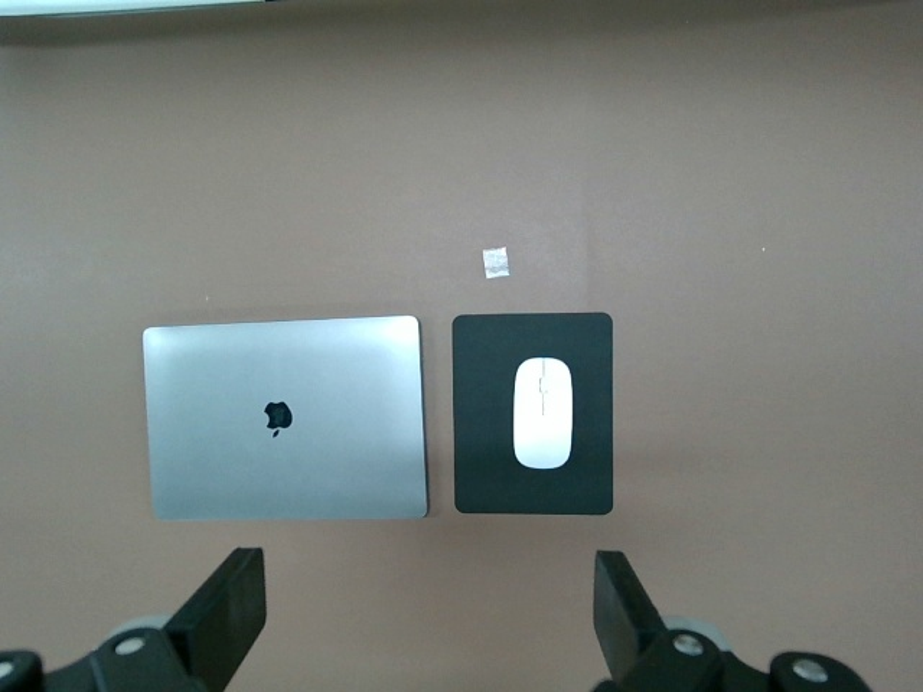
Suppose the picture is mirrored top-to-bottom. Is the white mouse then to the right or left of the laptop?
right
Suppose the image were accidentally flipped top-to-bottom. On which side of centre would the laptop then be, right or left?
left
In a largest-first ranking, would it be wrong to place the laptop ahead of the white mouse?
no
Answer false or true: the white mouse would be the shorter one if set beside the laptop.
true
